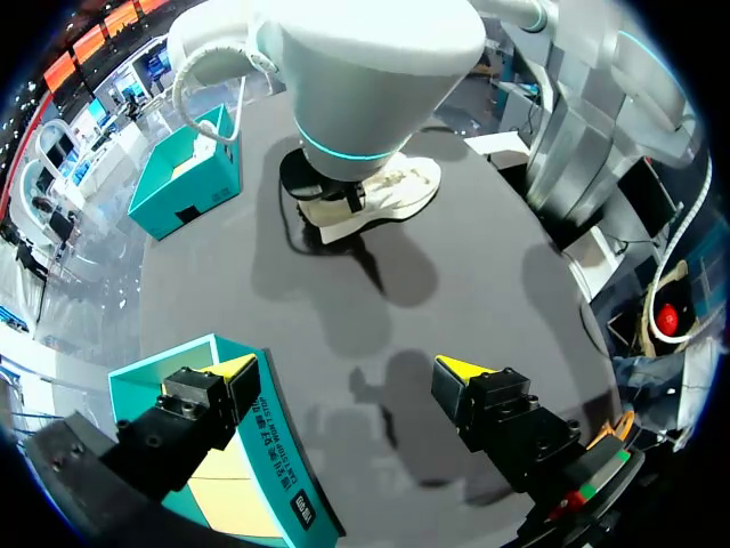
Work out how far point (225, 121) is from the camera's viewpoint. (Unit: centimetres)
54.3 cm
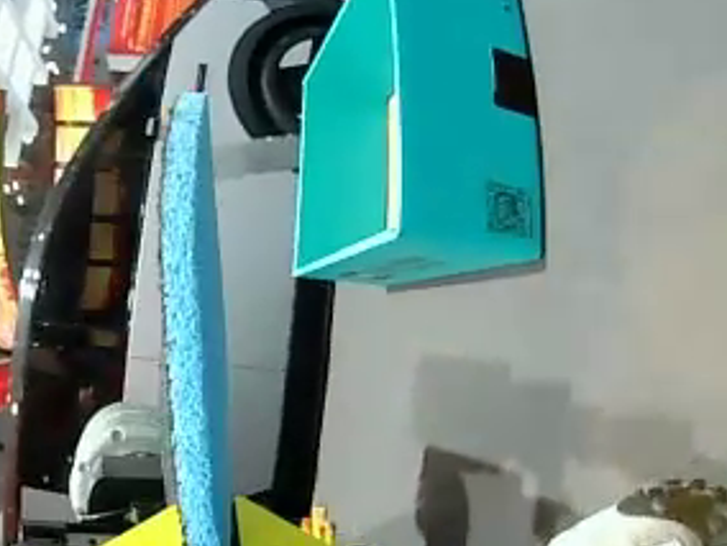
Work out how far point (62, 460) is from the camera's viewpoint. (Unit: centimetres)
234.5 cm
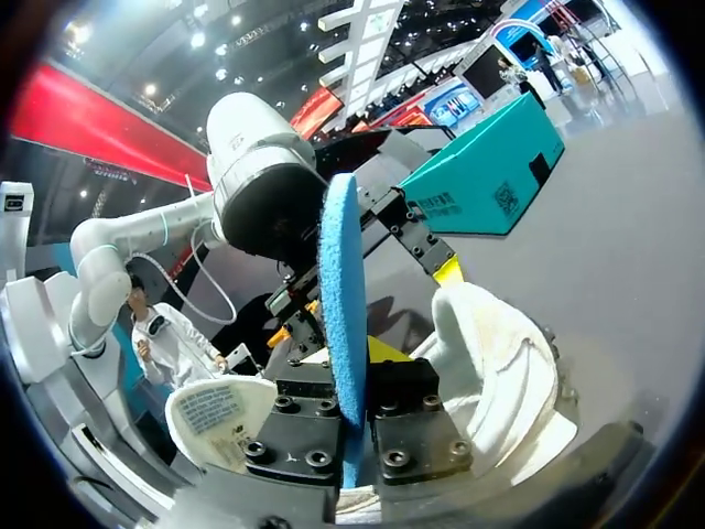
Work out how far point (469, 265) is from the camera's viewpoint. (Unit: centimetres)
32.0 cm
